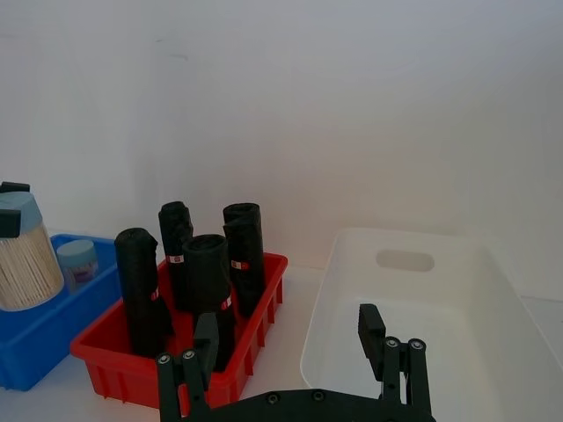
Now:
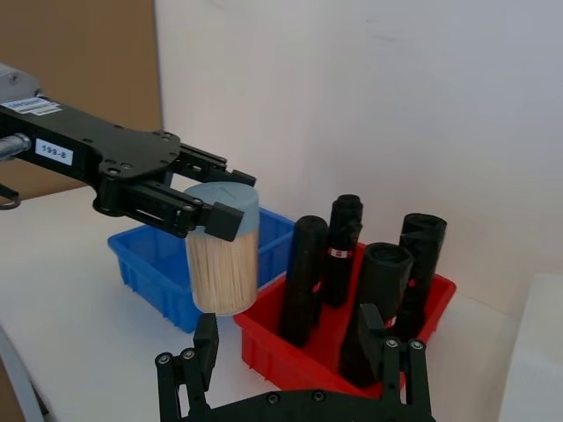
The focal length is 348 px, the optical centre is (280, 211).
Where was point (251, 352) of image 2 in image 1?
[100, 380]
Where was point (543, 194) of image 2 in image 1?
[331, 167]
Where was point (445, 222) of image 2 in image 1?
[258, 206]
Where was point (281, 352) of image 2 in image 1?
[127, 366]
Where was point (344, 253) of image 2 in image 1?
[182, 257]
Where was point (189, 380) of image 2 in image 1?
on the gripper
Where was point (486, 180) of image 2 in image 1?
[290, 165]
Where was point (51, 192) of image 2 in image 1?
out of view
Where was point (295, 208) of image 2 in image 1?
hidden
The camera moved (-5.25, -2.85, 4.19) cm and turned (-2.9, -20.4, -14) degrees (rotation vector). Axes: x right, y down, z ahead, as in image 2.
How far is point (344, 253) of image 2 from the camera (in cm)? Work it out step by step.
Match in image 1: (182, 257)
Lens distortion: small
With the camera's turn undone = (182, 257) rotated by (2.9, 20.4, 14) degrees = (302, 229)
Disparity in x = 302 - 344 = -42 px
Pixels from centre = 302 - 280 = 22 px
Depth = (focal length * move right - pixels from centre * move ahead) / disparity = (348 * (-5.25) - 22 * 4.19) / (-42) = (-1827 - 92.18) / (-42) = -1919.18 / (-42) = 45.7 cm
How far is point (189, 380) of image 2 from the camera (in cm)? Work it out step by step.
Match in image 1: it moves with the camera, so can't triangulate
Estimated depth ≈ 12.8 cm
